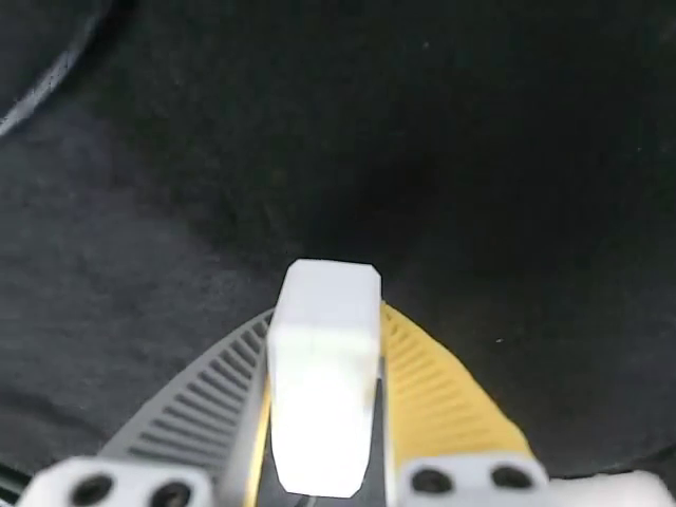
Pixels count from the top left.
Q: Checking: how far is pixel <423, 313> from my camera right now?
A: About 139 mm
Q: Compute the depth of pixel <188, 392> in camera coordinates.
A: About 95 mm
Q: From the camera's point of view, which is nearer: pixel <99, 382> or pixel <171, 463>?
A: Pixel <171, 463>
